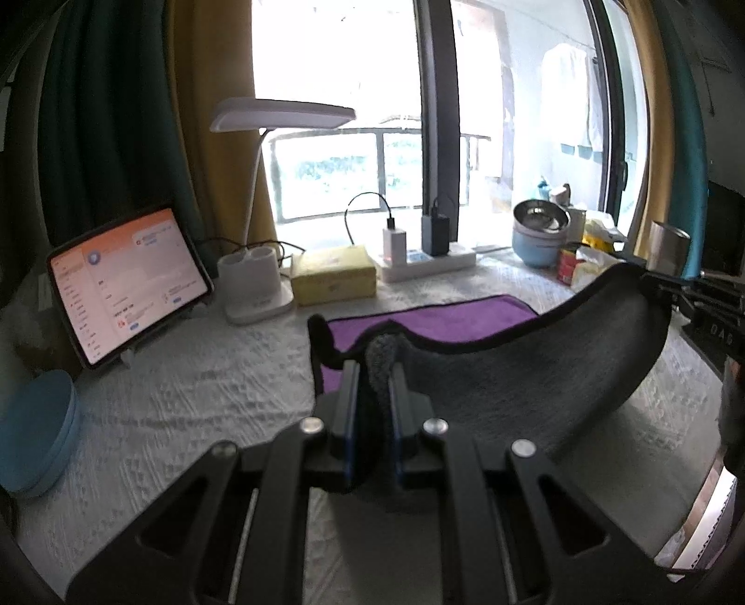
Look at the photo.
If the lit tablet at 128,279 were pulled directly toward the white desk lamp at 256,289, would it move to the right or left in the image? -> right
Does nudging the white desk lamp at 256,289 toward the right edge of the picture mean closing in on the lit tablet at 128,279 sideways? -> no
